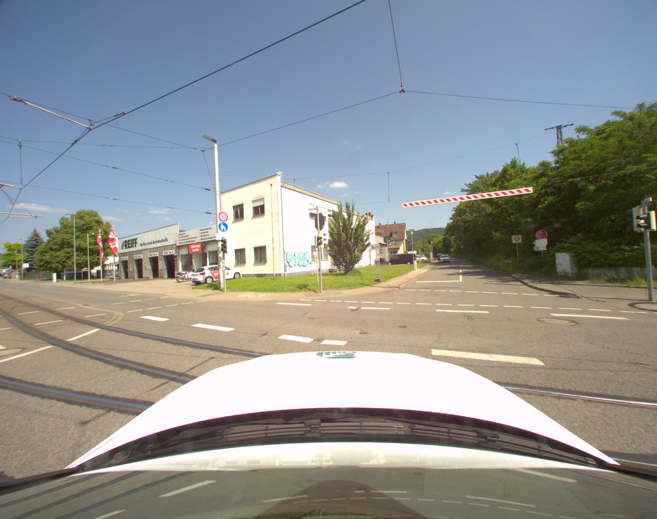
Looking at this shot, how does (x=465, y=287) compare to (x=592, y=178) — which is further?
(x=592, y=178)

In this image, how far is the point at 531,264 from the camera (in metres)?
16.7

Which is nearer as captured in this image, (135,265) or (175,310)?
(175,310)

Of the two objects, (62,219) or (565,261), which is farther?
(62,219)

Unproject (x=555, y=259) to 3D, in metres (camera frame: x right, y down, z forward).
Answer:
(12.93, 0.09, 14.29)

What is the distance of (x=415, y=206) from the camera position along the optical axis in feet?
40.3

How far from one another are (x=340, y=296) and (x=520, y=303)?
6759 mm

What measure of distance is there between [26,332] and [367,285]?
505 inches

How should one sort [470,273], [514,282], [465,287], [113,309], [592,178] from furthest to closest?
[470,273] → [592,178] → [514,282] → [465,287] → [113,309]

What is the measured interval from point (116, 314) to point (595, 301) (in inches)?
667

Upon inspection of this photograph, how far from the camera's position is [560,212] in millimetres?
15621

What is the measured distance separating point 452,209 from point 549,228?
54.4 meters

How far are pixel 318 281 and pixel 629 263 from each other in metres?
14.7

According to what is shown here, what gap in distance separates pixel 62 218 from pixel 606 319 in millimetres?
76046

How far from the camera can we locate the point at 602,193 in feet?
38.8

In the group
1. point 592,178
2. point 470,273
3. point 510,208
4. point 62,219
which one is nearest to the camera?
point 592,178

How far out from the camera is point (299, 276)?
65.5 ft

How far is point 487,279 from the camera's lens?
15.9 m

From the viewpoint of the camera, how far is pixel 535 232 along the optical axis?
1730 cm

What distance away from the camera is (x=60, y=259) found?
40029 mm

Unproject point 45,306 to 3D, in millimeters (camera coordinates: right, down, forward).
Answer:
(-13750, 2303, 11766)

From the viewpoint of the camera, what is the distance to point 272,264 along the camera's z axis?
21.4 meters

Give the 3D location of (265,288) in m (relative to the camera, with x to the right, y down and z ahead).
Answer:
(-3.86, 1.70, 13.97)
